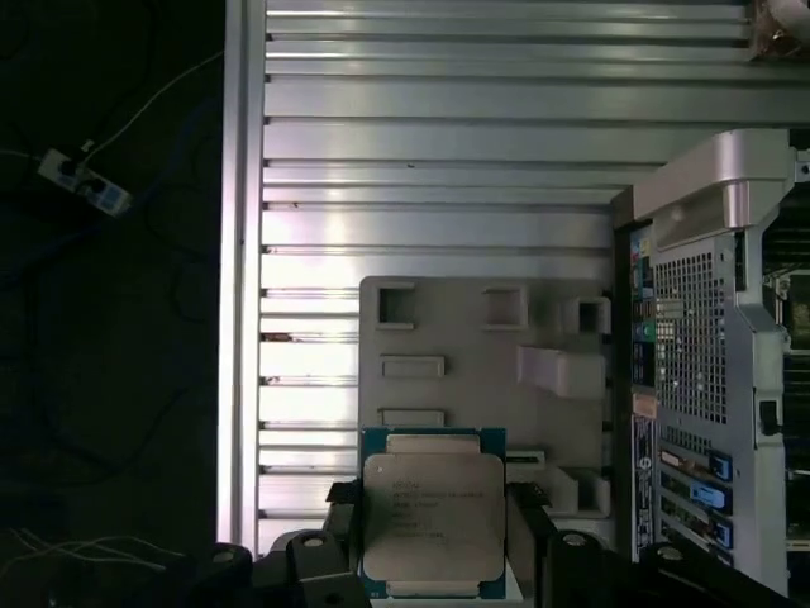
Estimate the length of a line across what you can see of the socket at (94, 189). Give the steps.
Real size ≈ 24.4 cm
Edge pixels: (43, 159), (126, 208)
Apparent size = √((126 - 43)² + (208 - 159)²) = 96 px
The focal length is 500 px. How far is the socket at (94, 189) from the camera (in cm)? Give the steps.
Distance = focal length × real size / apparent size = 500 × 24.4 / 96 = 127.1 cm
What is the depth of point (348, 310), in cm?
45.4
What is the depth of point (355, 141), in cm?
45.9
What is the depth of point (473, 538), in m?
0.144
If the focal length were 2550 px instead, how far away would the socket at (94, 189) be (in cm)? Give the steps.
Distance = focal length × real size / apparent size = 2550 × 24.4 / 96 = 648.1 cm
